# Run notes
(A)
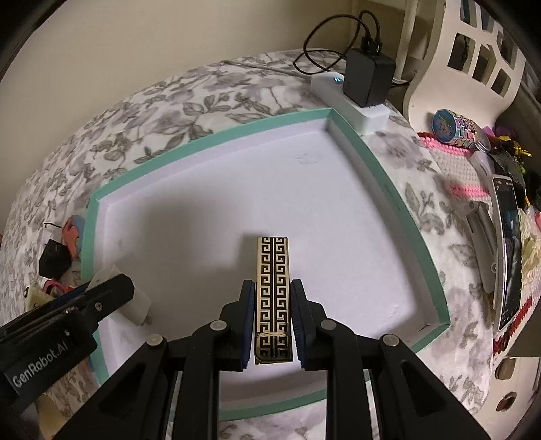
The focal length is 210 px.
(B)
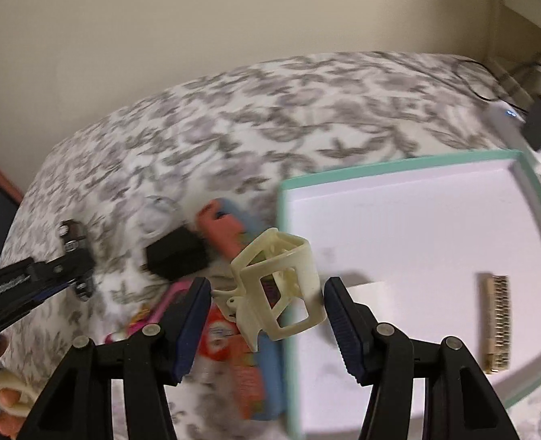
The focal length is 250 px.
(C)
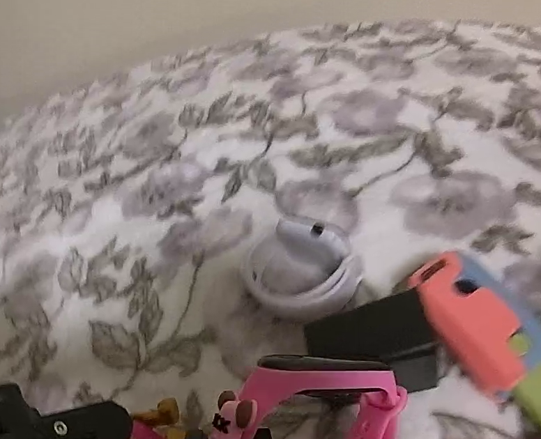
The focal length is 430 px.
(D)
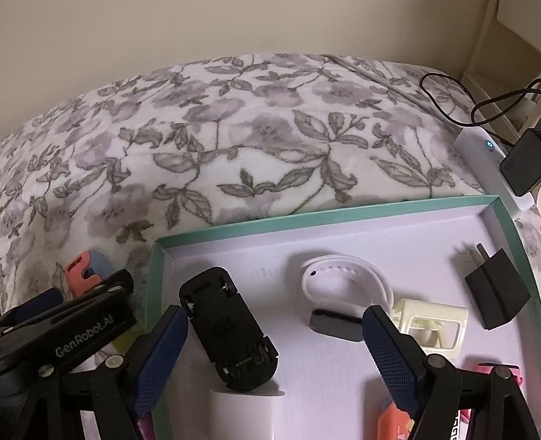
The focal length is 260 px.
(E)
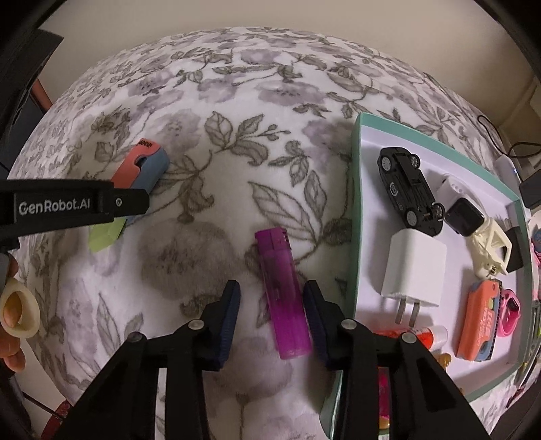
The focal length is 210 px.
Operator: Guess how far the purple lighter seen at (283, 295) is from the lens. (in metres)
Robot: 0.115 m
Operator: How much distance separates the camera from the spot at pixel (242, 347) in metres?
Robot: 0.111 m
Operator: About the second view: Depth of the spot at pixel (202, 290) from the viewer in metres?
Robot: 0.101 m
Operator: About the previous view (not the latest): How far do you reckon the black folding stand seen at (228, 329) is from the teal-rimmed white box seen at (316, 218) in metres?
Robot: 0.088 m
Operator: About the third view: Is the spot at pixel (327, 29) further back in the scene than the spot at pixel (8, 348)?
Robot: Yes
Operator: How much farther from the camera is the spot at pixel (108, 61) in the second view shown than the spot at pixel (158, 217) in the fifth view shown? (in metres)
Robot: 0.267 m
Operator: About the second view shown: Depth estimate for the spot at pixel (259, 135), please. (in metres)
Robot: 0.295 m
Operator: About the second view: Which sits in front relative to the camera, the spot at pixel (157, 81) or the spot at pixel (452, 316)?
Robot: The spot at pixel (452, 316)
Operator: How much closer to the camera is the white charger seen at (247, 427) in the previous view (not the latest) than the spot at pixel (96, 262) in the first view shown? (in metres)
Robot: 0.060 m
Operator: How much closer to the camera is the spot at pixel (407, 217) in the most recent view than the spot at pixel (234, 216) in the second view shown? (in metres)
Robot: 0.108 m
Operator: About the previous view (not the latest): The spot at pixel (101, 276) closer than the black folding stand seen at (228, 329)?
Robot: No
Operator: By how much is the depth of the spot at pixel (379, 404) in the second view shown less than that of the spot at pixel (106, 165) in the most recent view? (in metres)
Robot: 0.113 m
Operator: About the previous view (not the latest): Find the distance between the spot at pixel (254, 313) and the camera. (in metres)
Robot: 0.157 m
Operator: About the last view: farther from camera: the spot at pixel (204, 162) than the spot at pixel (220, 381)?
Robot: Yes
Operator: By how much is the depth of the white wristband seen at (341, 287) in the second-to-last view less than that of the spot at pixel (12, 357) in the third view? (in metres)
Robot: 0.093 m
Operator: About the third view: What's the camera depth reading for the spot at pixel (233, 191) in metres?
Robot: 0.297 m
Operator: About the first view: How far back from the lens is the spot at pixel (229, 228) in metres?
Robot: 0.169 m
